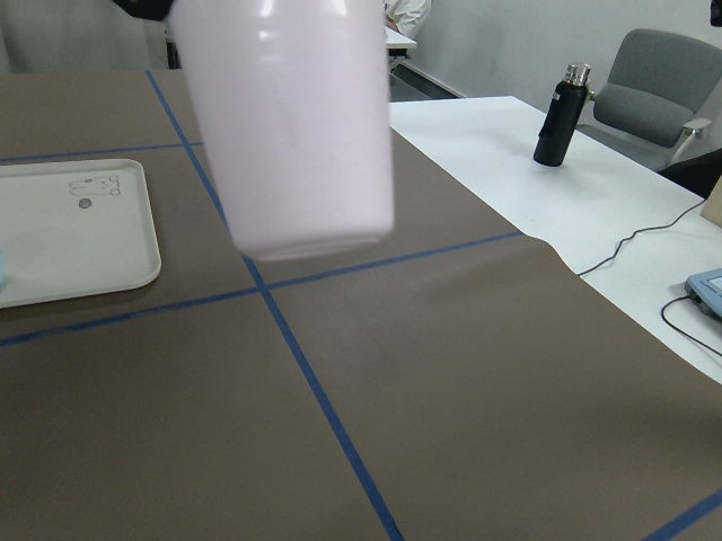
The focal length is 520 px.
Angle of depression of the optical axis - 36°
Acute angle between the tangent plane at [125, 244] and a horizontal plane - 0°
